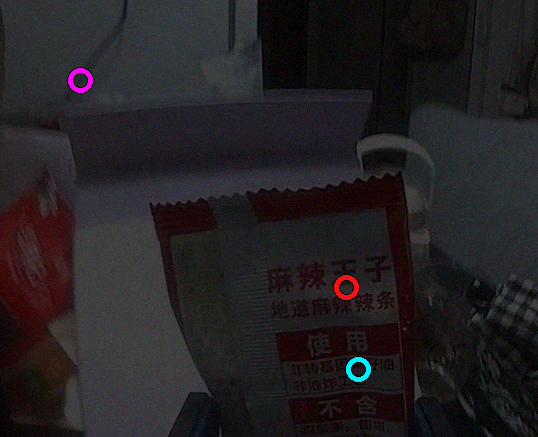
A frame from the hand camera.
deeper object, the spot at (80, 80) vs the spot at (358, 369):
spot at (80, 80)
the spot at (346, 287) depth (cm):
10.1
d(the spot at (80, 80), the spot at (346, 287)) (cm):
88.3
